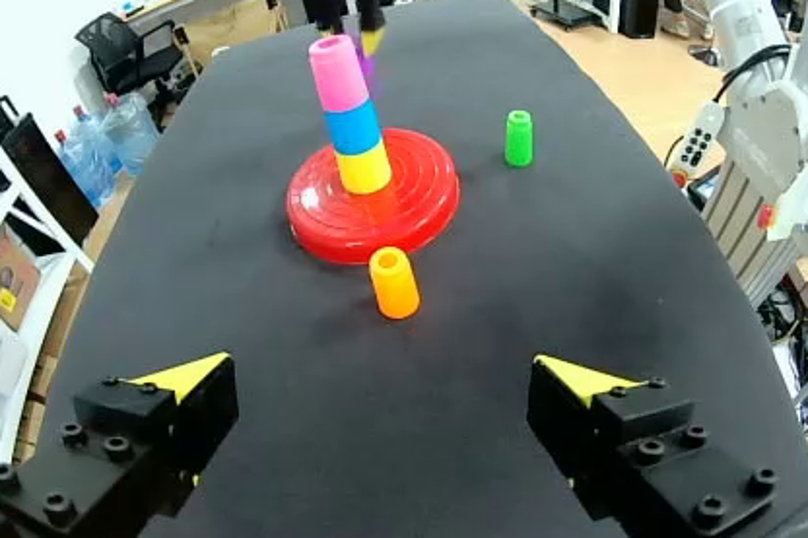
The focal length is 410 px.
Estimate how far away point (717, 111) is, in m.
0.42
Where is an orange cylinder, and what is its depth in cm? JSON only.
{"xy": [393, 280], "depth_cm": 28.6}
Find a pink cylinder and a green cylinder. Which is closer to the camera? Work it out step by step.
Pink cylinder: at (333, 57), depth ≈ 29.5 cm
Green cylinder: at (519, 146), depth ≈ 38.9 cm
Compare the depths: 29.5 < 38.9
Closer: pink cylinder
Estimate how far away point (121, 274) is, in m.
0.40
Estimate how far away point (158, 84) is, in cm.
250.6
